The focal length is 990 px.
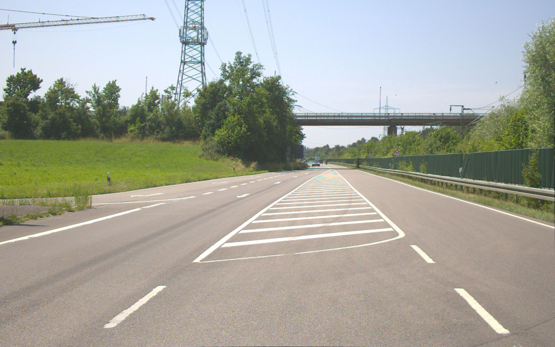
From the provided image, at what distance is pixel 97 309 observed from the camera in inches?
401

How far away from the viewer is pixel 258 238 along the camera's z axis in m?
19.0

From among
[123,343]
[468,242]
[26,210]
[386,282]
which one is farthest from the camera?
[26,210]

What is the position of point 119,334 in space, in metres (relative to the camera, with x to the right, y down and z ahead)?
(-1.37, 1.44, 8.73)

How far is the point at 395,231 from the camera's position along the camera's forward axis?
21199 mm

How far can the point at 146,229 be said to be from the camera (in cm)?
2155

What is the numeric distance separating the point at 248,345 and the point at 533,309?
356 centimetres

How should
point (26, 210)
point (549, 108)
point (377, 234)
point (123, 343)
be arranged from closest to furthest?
point (123, 343) → point (377, 234) → point (26, 210) → point (549, 108)

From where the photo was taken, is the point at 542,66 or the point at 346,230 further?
the point at 542,66

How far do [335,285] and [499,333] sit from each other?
354 cm

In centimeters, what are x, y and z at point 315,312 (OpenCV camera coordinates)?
(41, 144, 1007)

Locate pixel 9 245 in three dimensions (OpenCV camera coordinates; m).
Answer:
(-4.65, 1.31, 17.33)

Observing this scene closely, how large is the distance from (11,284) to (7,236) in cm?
754

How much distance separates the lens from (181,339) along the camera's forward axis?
859 cm

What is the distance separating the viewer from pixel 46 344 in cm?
829

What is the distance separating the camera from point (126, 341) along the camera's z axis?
330 inches

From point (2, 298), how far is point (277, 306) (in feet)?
10.1

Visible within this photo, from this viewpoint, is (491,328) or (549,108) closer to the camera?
(491,328)

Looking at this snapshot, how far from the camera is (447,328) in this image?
29.9ft

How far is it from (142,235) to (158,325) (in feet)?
35.1

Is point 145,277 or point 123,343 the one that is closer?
point 123,343

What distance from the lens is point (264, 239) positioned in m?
19.1

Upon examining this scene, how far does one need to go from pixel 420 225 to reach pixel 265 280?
36.1ft
